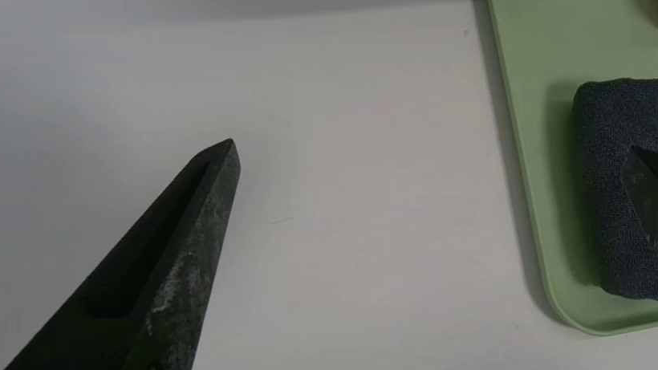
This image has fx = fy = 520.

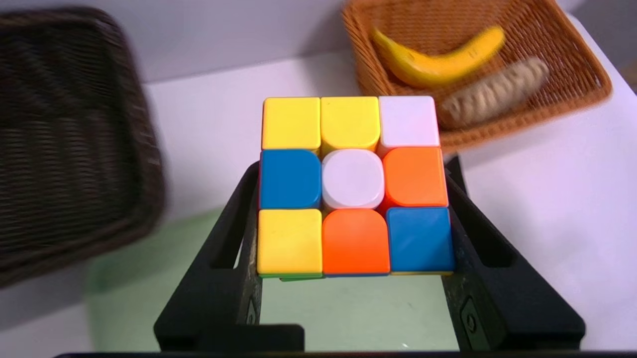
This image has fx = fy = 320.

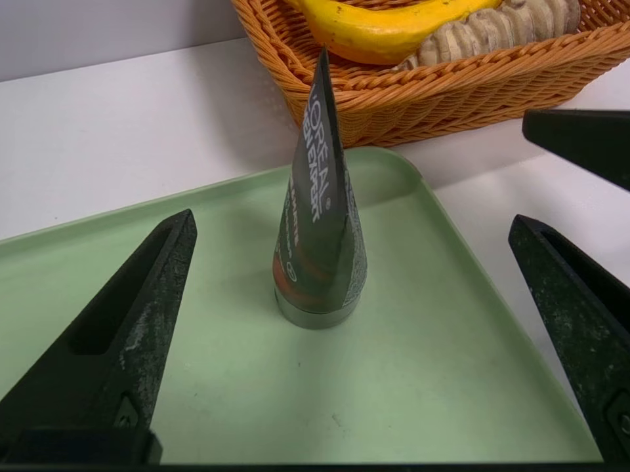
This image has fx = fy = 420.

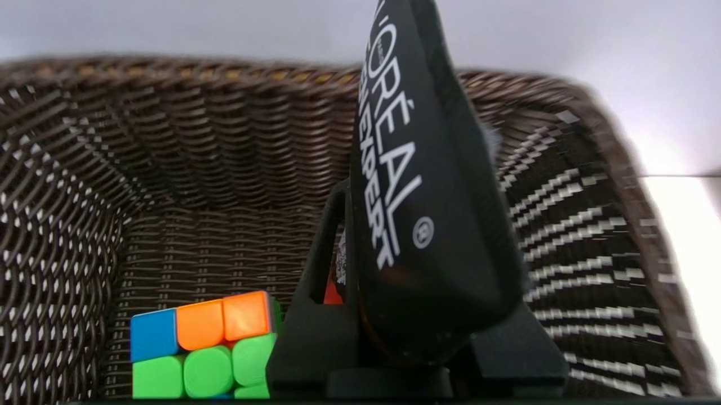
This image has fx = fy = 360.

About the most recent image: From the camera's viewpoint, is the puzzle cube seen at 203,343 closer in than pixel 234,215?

Yes.

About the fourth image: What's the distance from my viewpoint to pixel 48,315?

It's 17.2 centimeters away.

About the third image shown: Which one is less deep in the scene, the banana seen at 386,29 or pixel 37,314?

I'd say pixel 37,314.

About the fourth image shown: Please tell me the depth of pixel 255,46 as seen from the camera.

Roughly 16.3 centimeters.

